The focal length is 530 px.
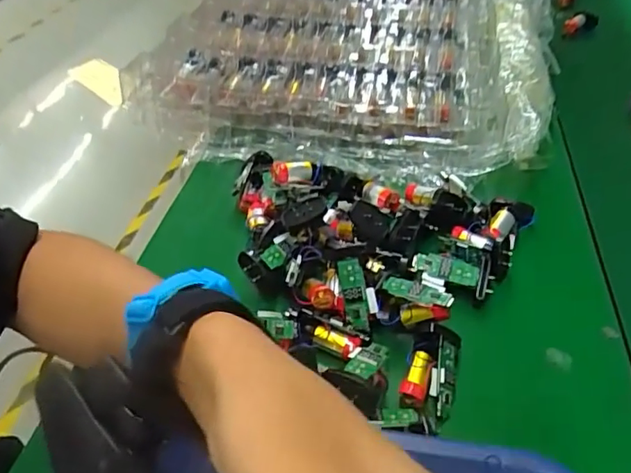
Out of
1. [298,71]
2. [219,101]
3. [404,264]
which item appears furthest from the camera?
[298,71]

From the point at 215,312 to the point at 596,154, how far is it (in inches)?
24.64

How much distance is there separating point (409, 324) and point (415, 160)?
0.563 ft

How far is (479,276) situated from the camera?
0.355 m

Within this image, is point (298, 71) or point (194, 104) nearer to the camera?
point (194, 104)

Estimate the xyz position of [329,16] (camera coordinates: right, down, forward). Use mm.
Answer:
(16, -247, 589)

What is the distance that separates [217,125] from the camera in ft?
1.618

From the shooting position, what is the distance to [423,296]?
0.319 metres

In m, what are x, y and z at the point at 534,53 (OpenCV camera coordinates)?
(0.218, -0.183, 0.526)

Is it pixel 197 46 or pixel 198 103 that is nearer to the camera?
pixel 198 103

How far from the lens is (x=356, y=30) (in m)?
0.582

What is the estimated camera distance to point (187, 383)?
20.1 centimetres

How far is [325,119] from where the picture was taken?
44.5 cm

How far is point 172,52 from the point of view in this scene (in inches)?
19.96

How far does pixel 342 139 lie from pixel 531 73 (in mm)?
205

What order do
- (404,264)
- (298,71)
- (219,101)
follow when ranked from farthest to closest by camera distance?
(298,71), (219,101), (404,264)

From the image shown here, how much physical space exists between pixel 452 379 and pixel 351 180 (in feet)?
0.558

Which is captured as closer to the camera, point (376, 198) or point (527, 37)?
point (376, 198)

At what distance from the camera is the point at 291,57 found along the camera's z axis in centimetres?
51.8

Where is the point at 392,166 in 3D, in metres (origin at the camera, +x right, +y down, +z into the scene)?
(0.067, -0.062, 0.462)

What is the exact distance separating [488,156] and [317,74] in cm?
18.2

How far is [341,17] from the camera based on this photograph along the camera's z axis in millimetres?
576

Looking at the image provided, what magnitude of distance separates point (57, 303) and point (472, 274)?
25.7 cm
